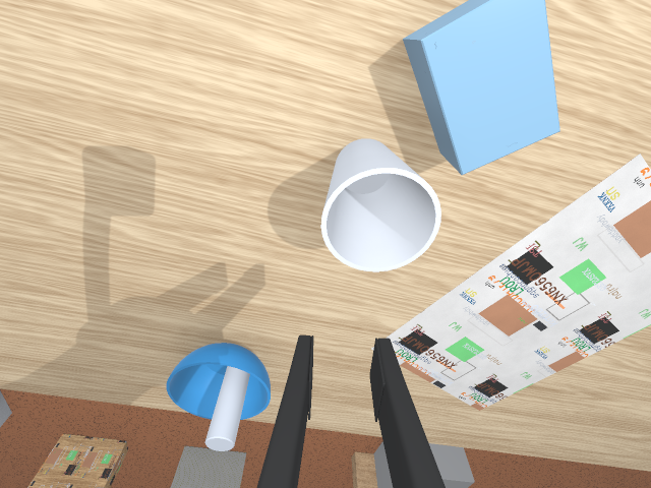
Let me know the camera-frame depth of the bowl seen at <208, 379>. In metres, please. 0.383 metres.
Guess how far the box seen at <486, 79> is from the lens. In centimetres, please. 17.3 centimetres.
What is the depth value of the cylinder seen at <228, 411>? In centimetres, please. 32.1 centimetres.
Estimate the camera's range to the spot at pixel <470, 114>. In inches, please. 7.2 inches.
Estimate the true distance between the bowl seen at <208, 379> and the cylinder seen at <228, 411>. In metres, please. 0.076 metres.
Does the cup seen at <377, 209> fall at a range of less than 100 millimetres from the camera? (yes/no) No.
